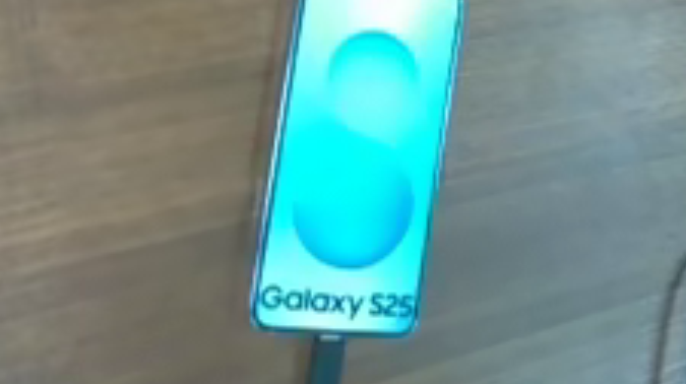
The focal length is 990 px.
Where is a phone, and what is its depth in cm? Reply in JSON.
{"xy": [373, 44], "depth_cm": 39.4}
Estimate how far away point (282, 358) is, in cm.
38.2
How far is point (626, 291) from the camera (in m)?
0.460
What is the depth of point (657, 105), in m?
0.470
